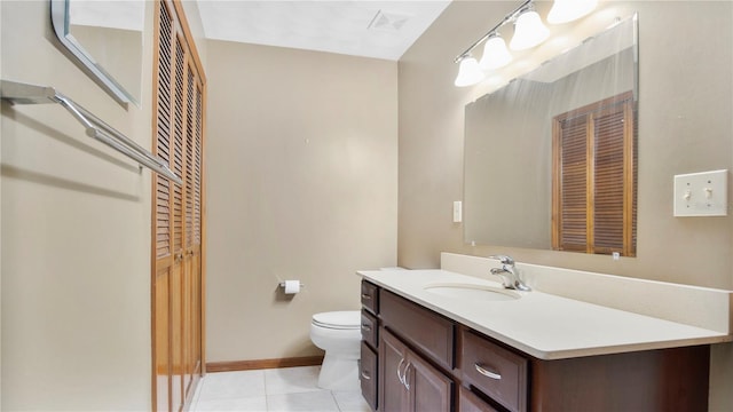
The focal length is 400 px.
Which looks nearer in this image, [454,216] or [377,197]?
[454,216]

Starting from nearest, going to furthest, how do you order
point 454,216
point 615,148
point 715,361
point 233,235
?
point 715,361 < point 615,148 < point 454,216 < point 233,235

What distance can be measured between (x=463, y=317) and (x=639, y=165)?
682 millimetres

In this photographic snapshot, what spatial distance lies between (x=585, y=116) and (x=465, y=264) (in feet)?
3.05

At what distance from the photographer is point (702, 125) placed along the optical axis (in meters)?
1.01

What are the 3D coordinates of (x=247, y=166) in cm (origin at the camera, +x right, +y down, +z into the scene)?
(-83, -28, 280)

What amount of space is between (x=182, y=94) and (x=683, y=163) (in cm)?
191

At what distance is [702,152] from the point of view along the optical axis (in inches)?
39.6

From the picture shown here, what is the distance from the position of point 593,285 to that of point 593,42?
2.62ft

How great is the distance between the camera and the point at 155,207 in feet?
4.29

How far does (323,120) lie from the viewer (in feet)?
9.66

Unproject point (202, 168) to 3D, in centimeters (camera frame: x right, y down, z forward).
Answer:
(-107, -24, 262)

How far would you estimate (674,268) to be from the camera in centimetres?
107

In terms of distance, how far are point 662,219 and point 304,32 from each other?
90.5 inches

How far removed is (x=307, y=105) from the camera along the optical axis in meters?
2.92

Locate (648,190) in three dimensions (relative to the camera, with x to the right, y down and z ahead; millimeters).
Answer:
(802, -44, 1140)

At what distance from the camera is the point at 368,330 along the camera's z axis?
2008 mm

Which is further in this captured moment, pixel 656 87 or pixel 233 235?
pixel 233 235

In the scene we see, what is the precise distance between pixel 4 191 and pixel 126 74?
572 millimetres

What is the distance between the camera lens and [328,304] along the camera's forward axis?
9.62ft

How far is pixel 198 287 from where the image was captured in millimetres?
2562

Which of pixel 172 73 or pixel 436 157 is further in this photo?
pixel 436 157

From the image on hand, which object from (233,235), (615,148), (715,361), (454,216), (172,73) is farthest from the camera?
(233,235)
